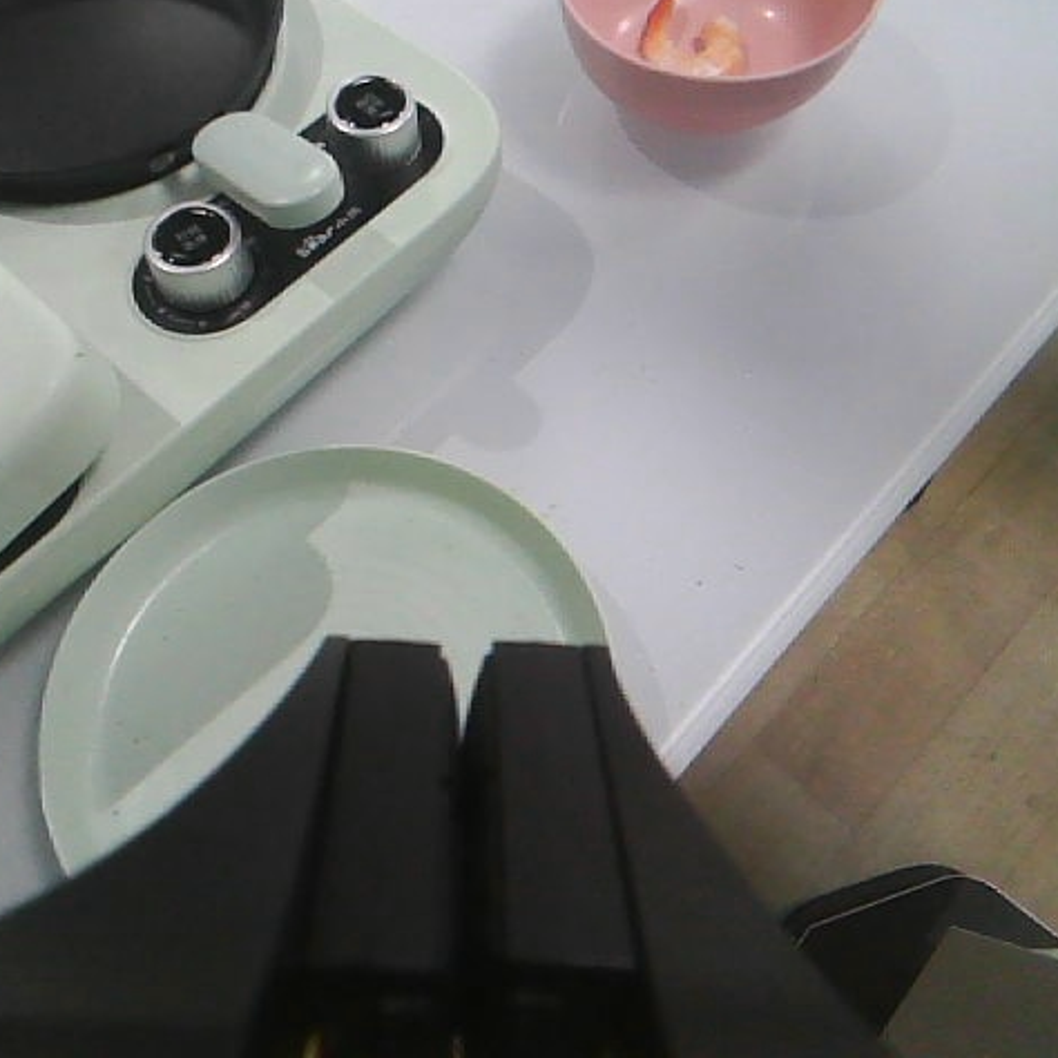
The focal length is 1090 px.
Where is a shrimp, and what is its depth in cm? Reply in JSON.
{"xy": [717, 52], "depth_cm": 49.3}
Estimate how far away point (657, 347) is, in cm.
43.7
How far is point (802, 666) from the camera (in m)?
1.222
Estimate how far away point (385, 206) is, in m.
0.399
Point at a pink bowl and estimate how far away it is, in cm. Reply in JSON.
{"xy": [802, 32], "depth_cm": 49.1}
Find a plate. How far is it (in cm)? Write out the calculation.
Pixel: (295, 550)
Edges: (44, 715), (531, 515)
Size in pixels = sqrt((531 - 44)^2 + (715 - 515)^2) = 526 px
True size ≈ 17.2 cm
Distance from the camera = focal length * true size / size in pixels = 1090 * 17.2 / 526 = 35.6 cm
